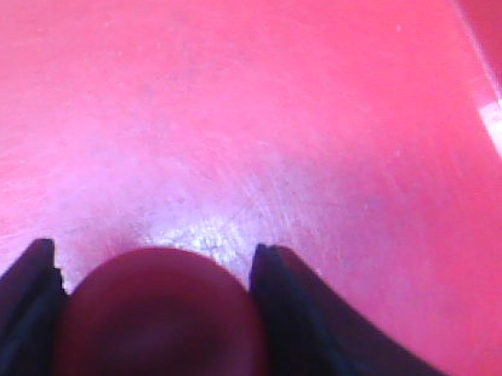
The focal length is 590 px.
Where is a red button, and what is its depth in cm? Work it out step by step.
Position in the image: (160, 355)
Opposite edges: (53, 358), (266, 358)
Apparent span = 266 - 53 = 213 px
True span ≈ 3.7 cm
Distance from the camera = focal length × true span / apparent span = 590 × 3.7 / 213 = 10.2 cm
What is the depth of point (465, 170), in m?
0.192
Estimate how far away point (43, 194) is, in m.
0.185
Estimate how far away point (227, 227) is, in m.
0.185
